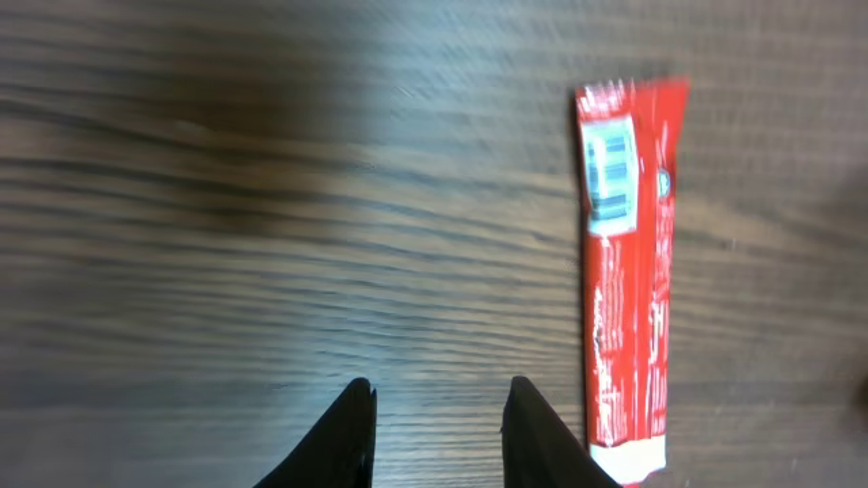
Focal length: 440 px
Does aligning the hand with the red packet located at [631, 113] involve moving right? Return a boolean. True
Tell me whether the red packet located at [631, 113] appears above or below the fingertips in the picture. Above
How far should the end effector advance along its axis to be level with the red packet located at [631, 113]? 59 mm
